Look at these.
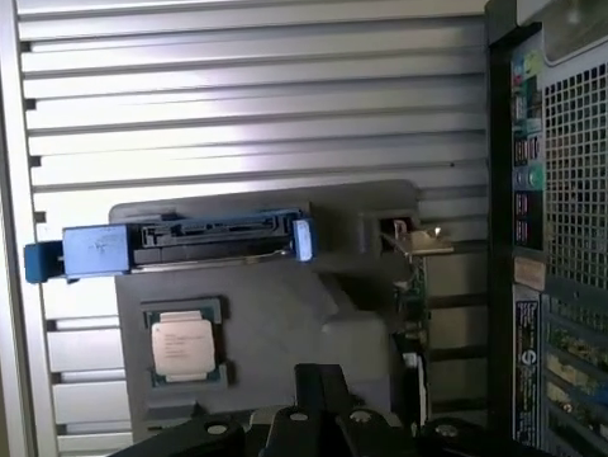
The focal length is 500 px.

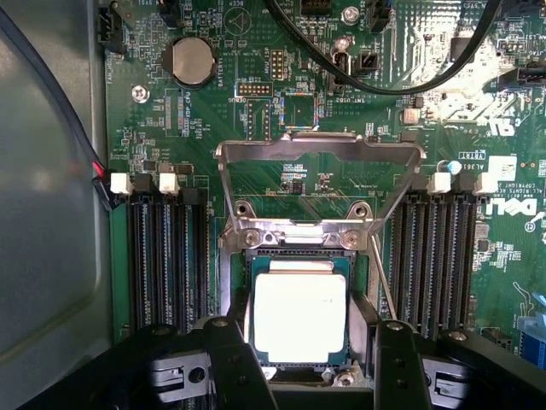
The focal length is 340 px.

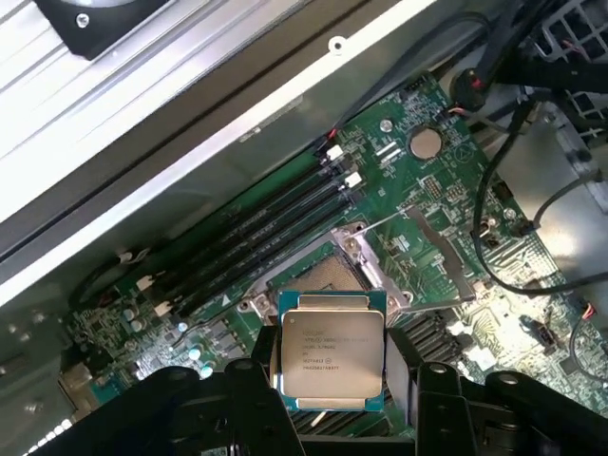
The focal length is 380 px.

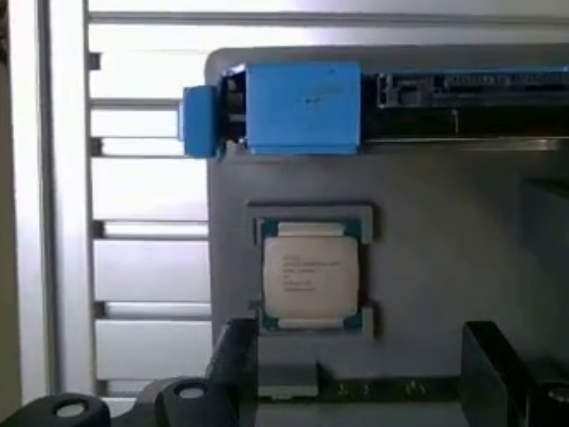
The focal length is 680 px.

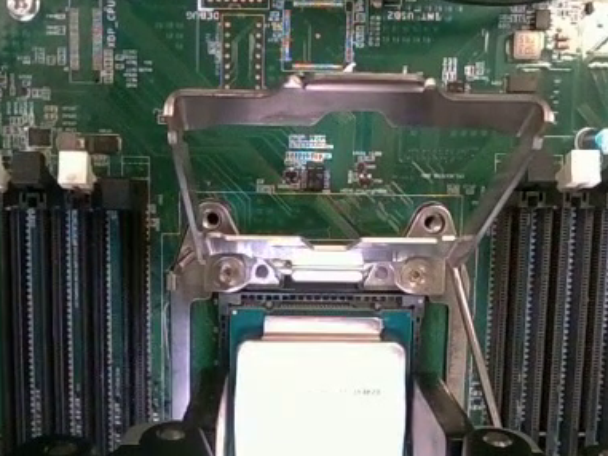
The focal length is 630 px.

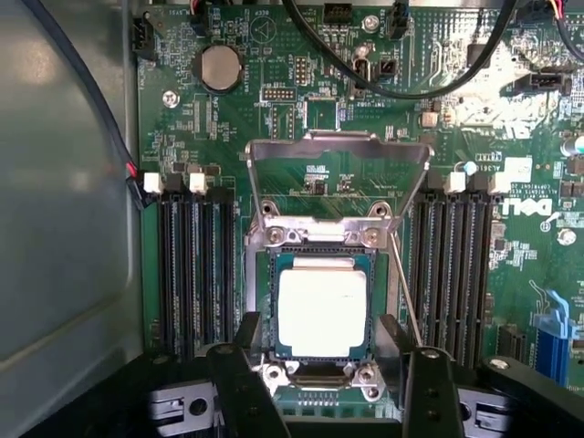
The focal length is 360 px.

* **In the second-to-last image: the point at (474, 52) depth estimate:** 15.7 cm
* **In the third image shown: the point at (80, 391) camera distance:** 23.9 cm
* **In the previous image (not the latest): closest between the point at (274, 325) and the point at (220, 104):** the point at (220, 104)
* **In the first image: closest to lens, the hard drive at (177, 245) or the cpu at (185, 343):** the hard drive
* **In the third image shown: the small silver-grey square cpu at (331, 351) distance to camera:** 13.9 cm
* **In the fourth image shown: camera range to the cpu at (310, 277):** 30.4 cm
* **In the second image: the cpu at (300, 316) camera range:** 14.2 cm
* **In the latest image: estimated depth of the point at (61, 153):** 12.0 cm
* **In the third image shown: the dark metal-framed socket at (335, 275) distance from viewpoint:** 25.1 cm
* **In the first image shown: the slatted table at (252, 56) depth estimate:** 35.1 cm
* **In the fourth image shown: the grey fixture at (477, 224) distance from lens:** 31.1 cm
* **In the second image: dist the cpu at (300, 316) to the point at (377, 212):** 6.0 cm
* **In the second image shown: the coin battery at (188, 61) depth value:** 14.8 cm
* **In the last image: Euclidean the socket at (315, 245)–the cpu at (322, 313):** 3.3 cm
